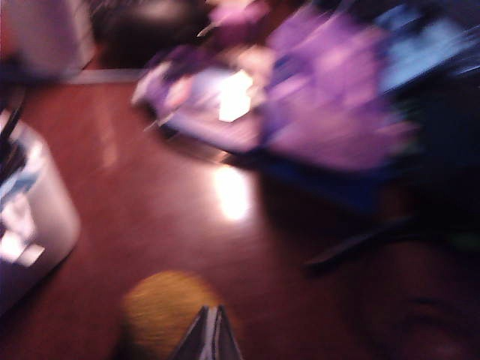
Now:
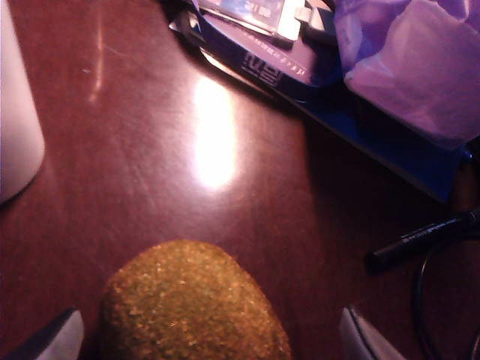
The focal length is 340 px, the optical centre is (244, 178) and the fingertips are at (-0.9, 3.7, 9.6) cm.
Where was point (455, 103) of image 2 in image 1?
[358, 145]
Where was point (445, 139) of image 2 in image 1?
[355, 170]
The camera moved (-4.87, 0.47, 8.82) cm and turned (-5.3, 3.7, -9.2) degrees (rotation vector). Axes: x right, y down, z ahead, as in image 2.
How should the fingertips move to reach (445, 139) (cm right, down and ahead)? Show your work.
Match in image 1: (355, 170)
Lens distortion: small
With the camera's turn undone = (355, 170) rotated by (5.3, -3.7, 9.2) degrees = (334, 155)
Parallax in x = 334 - 445 = -111 px
Pixels from centre = 334 - 244 = 90 px
Depth = (focal length × move right - pixels from centre × move ahead) / parallax = (340 × (-4.87) - 90 × 8.82) / (-111) = (-1655.8 - 793.8) / (-111) = -2449.6 / (-111) = 22.1 cm
Right of the camera = (x - centre x) × depth / focal length = (445 - 244) × 22.1 / 340 = 13.1 cm
Down from the camera = (y - centre y) × depth / focal length = (139 - 178) × 22.1 / 340 = -2.5 cm
From the fingertips = (right, down, depth) - fingertips = (13.1, -2.5, 22.1) - (-0.9, 3.7, 9.6) = (14.0, -6.2, 12.5) cm
If I closed now, would that point be between the fingertips? no
